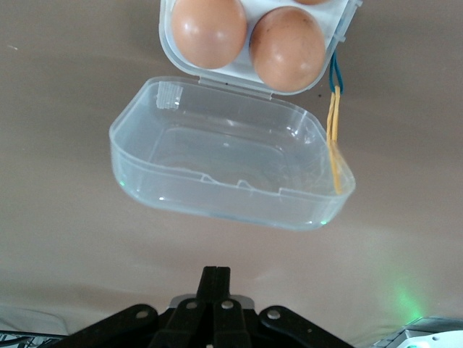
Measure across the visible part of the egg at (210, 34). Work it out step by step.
Actual size ≈ 4.0 cm
Edges: (172, 34), (246, 34)
Size in pixels = 246 − 172 = 74 px
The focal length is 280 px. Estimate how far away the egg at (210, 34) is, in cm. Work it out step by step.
Depth = focal length × actual size / size in pixels = 280 × 4.0 / 74 = 15.1 cm
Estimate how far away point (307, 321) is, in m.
0.106
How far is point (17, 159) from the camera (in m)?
0.264
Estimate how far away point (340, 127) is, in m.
0.239
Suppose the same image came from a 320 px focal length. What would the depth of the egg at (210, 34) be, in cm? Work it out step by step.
Depth = focal length × actual size / size in pixels = 320 × 4.0 / 74 = 17.3 cm
